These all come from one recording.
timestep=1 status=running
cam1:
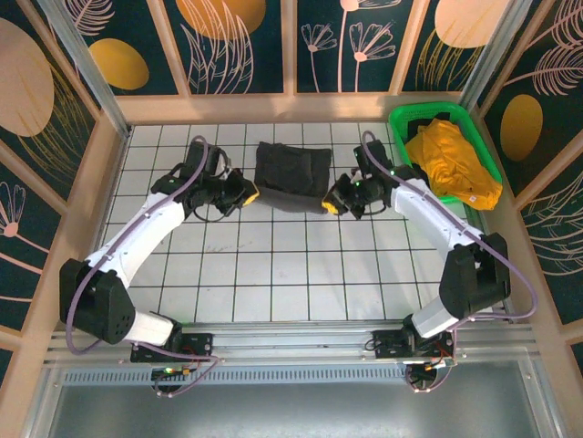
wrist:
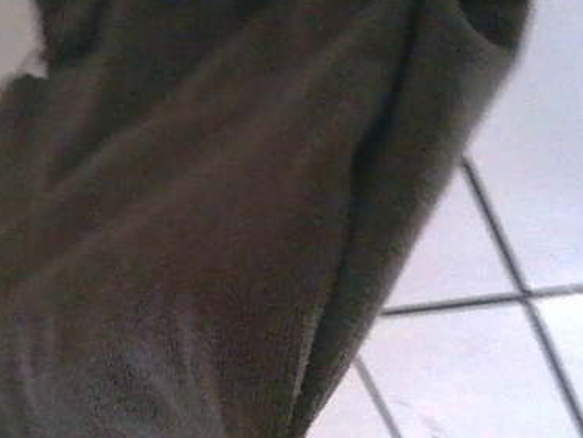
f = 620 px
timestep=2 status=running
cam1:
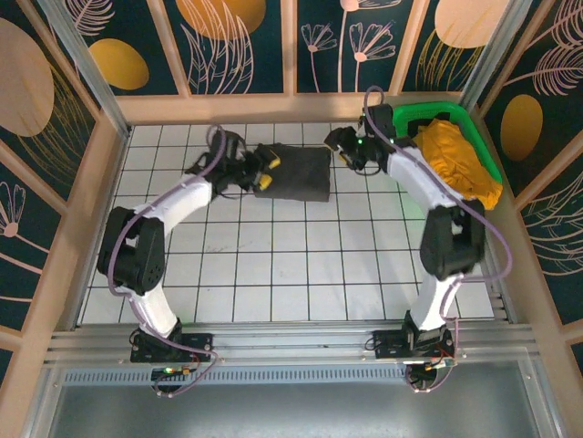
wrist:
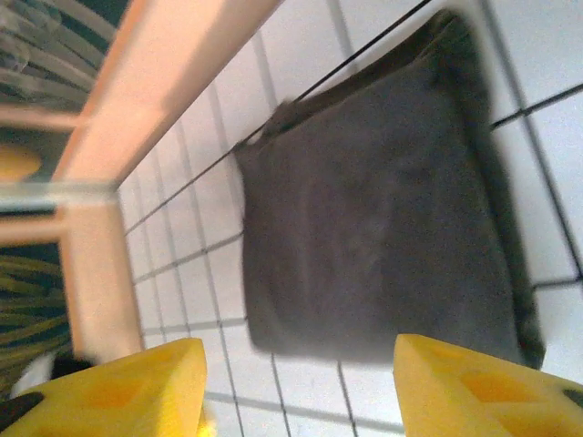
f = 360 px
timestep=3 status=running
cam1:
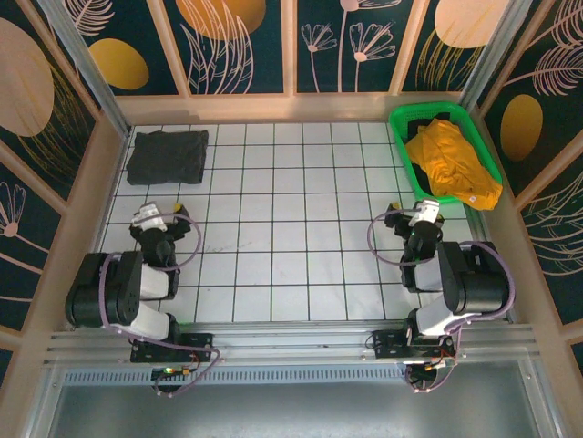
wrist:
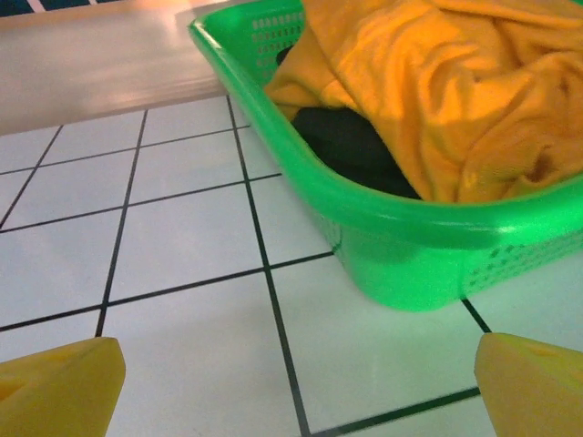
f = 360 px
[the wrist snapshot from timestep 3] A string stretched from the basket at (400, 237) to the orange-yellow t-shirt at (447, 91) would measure 8.1 centimeters.
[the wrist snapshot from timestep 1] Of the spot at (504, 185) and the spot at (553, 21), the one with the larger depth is the spot at (504, 185).
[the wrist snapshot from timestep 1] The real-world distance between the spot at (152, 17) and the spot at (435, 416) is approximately 21.9 centimeters.
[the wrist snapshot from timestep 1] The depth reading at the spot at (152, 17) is 24.6 centimeters.
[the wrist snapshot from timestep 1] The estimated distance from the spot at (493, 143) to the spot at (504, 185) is 1.5 centimeters.
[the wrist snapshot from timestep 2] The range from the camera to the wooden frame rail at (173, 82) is 45.6 centimeters.
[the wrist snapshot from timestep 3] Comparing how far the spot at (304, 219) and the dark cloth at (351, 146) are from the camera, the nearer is the dark cloth at (351, 146).
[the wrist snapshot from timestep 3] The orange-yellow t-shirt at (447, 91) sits 15.2 centimeters from the camera.
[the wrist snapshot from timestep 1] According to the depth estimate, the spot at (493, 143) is 21.6 centimeters from the camera.
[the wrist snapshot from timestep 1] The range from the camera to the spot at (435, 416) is 29.4 centimeters.
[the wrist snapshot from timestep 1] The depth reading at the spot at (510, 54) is 18.9 centimeters.
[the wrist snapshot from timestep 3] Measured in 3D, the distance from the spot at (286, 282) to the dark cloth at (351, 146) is 8.7 centimeters.
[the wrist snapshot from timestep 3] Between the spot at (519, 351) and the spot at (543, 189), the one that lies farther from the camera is the spot at (543, 189).
